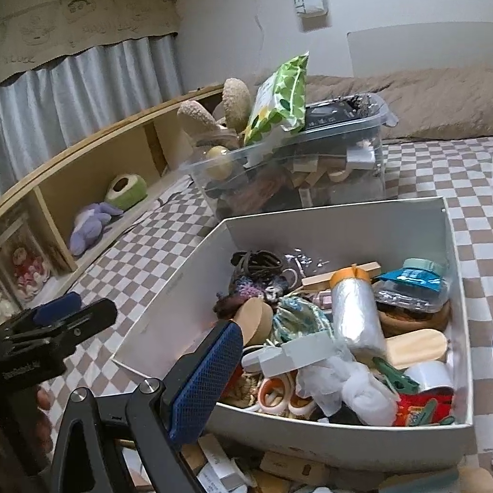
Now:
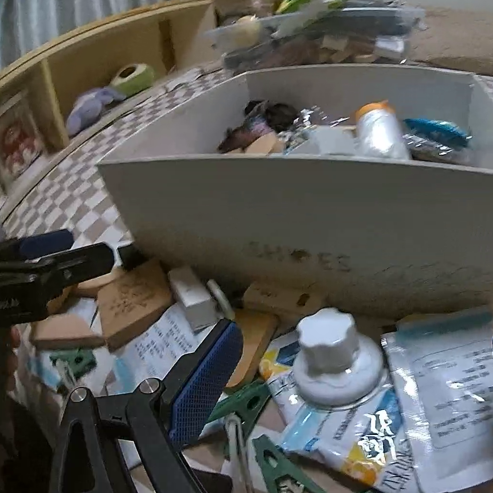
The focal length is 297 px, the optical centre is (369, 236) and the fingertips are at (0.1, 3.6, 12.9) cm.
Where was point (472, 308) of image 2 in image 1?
[440, 472]
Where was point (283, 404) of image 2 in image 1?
out of view
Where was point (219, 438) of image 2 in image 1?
out of view
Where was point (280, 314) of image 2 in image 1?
[291, 478]
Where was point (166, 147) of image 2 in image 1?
[167, 321]
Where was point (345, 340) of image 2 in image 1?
out of view
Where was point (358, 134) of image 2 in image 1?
[333, 316]
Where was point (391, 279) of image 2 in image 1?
[369, 462]
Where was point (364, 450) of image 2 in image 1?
out of view
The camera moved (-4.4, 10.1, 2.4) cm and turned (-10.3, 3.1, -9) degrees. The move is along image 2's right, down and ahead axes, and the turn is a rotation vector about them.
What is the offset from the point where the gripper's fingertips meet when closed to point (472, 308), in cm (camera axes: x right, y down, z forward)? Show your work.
Same point in image 1: (440, 472)
Lens distortion: too large to triangulate
Estimated depth ≈ 16.4 cm
Right of the camera ≈ 6.1 cm
Down from the camera ≈ 4.2 cm
From the fingertips = (right, down, depth) − fingertips = (6.1, 4.2, 16.4) − (0.1, 3.6, 12.9) = (6.0, 0.6, 3.5) cm
If I closed now, would that point be between the fingertips? no
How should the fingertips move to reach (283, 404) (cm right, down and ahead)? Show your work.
Same point in image 1: out of view, so can't triangulate
Estimated depth ≈ 13.9 cm
Right of the camera ≈ -4.7 cm
Down from the camera ≈ 9.2 cm
From the fingertips = (right, down, depth) − fingertips = (-4.7, 9.2, 13.9) − (0.1, 3.6, 12.9) = (-4.8, 5.6, 1.0) cm
If I closed now, would that point be between the fingertips? no
